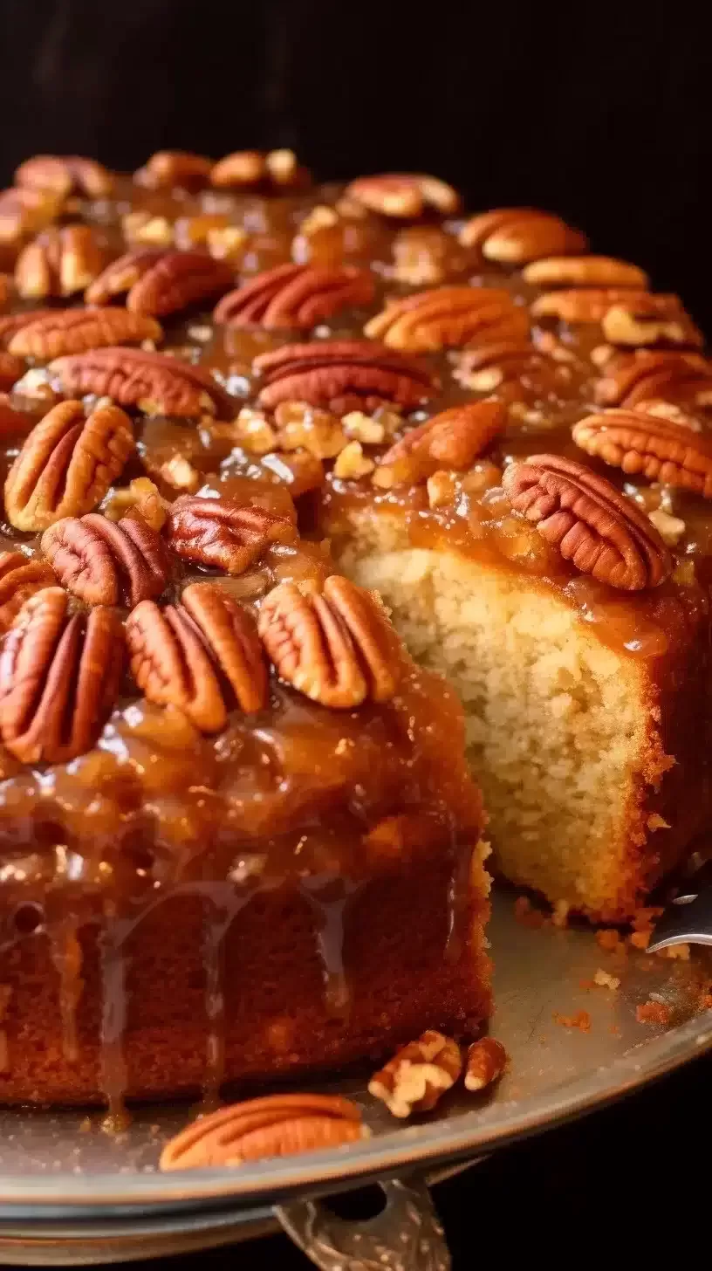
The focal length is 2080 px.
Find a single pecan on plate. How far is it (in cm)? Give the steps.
Location: (264, 1130)
Edge pixels: (163, 1150), (359, 1112)
Size in pixels = sqrt((359 - 163)^2 + (1150 - 1112)^2) = 200 px
True size: about 3.2 cm
Distance = focal length * true size / size in pixels = 2080 * 3.2 / 200 = 33.3 cm
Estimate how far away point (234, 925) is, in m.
0.347
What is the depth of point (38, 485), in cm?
38.9
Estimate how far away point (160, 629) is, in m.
0.348
